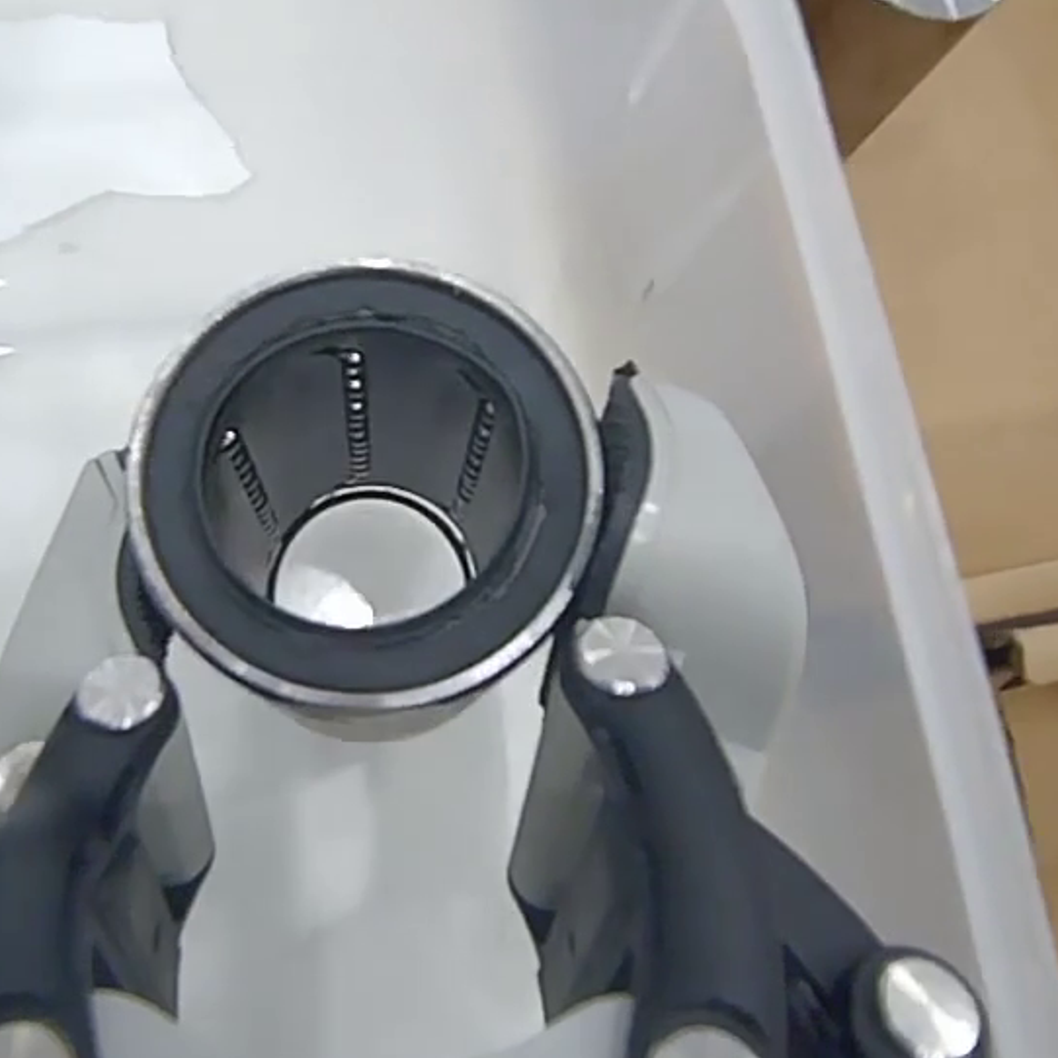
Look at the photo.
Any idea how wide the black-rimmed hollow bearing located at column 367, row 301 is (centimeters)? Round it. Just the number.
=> 5
